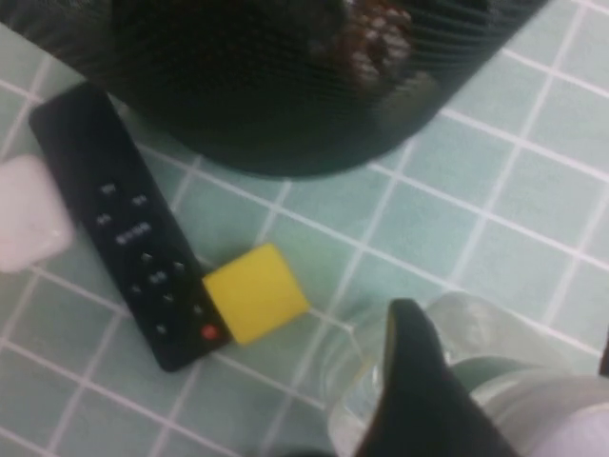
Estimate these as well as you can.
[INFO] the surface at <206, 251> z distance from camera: 29cm.
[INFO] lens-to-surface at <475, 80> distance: 29cm.
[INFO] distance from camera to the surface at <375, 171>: 29cm.
